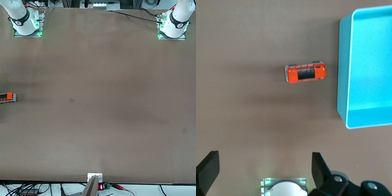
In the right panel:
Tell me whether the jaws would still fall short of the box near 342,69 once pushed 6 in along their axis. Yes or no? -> yes
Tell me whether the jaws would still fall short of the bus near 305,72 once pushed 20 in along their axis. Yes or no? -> no
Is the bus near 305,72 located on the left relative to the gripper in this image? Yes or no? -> no
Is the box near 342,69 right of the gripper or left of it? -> Right, as far as I can tell.
